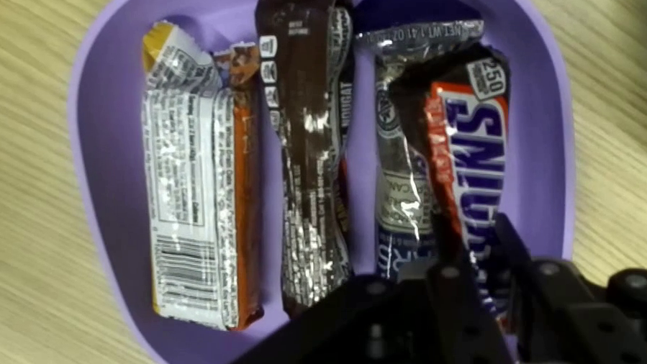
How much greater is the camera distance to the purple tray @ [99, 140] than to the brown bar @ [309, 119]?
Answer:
3 centimeters
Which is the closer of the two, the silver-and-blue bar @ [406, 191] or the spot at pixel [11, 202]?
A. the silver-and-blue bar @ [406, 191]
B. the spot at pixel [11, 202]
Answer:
A
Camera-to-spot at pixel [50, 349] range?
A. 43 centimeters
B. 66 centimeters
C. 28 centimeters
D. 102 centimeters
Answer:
C
